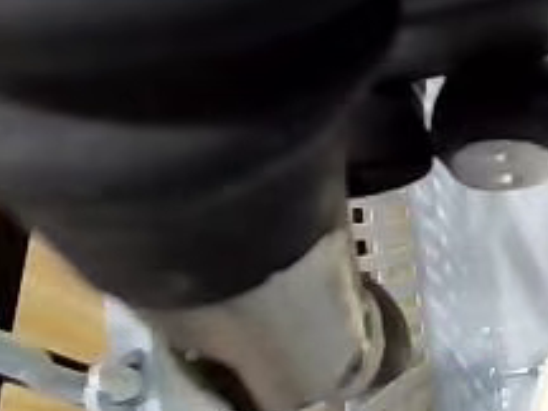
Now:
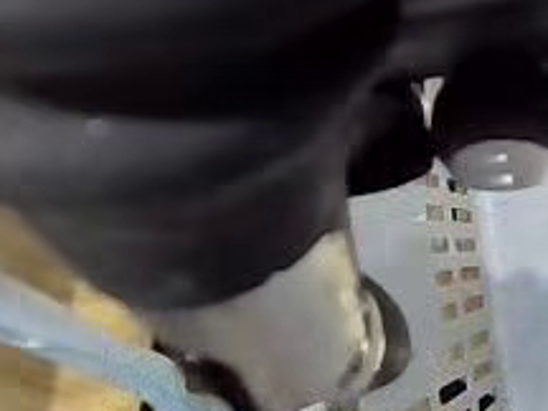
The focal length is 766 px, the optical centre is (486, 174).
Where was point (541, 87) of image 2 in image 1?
on the gripper
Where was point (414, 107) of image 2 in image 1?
on the gripper
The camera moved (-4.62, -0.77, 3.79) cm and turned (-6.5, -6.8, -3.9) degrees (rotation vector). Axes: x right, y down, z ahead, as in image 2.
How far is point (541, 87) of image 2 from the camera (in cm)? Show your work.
Same point in image 1: it moves with the camera, so can't triangulate
Estimated depth ≈ 10.0 cm
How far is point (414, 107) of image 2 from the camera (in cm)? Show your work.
Same point in image 1: it moves with the camera, so can't triangulate
Estimated depth ≈ 11.0 cm
